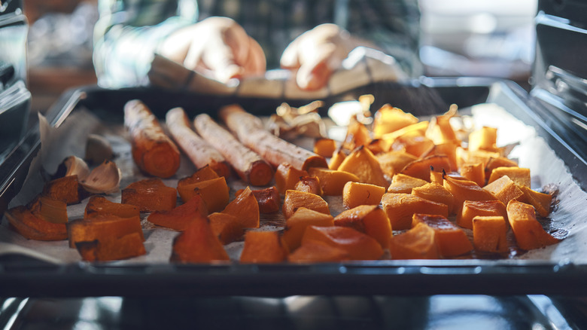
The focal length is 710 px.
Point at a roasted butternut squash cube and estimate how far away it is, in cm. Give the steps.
Location: (345, 241)
Edges: (305, 230), (382, 252)
Apparent size = √((382 − 305)² + (252 − 230)²) = 80 px
Actual size ≈ 4.9 cm
Distance from the camera = focal length × actual size ÷ apparent size = 710 × 4.9 ÷ 80 = 43.5 cm
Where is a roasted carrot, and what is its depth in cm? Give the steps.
Location: (268, 140)
Edges: (220, 112), (327, 166)
Apparent size = √((327 − 220)² + (166 − 112)²) = 120 px
Actual size ≈ 10.3 cm
Distance from the camera = focal length × actual size ÷ apparent size = 710 × 10.3 ÷ 120 = 60.9 cm
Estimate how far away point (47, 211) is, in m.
0.481
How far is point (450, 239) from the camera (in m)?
0.448
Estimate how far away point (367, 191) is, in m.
0.506
